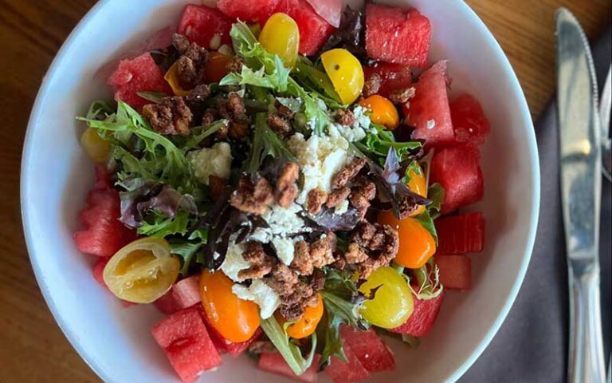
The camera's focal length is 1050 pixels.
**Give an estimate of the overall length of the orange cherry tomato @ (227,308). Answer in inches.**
1.3 in.

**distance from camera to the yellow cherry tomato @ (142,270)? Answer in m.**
It's roughly 0.420 m from the lens.

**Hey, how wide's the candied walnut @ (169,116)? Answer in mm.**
Looks like 14 mm.

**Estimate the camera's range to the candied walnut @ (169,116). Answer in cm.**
Somewhere near 40.7 cm.

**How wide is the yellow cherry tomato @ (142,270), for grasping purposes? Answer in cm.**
I'd put it at 2.5 cm.

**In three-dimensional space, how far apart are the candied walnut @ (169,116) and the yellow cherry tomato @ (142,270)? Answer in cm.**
Somewhere around 6.3 cm.

